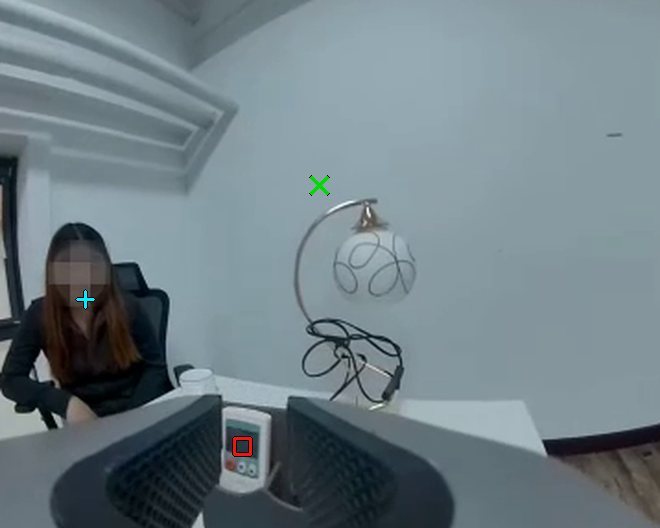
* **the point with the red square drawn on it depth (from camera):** 0.26 m
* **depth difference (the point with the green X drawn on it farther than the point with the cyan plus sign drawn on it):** 0.72 m
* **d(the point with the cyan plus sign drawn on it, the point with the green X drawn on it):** 1.10 m
